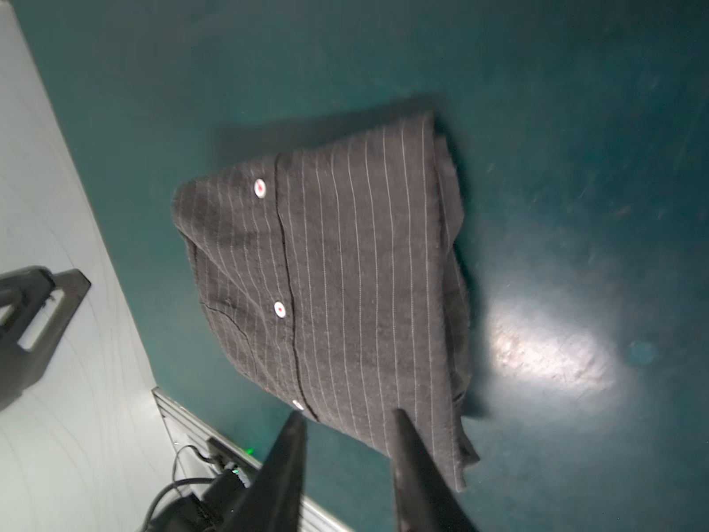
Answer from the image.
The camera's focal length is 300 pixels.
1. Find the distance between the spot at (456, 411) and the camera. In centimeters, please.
19.9
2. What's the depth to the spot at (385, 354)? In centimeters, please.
20.9
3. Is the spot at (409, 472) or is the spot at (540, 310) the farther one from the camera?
spot at (540, 310)
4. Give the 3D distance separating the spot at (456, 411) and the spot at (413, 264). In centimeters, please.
9.5
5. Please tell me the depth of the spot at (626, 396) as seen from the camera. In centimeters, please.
17.7
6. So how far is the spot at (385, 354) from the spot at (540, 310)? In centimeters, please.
9.8
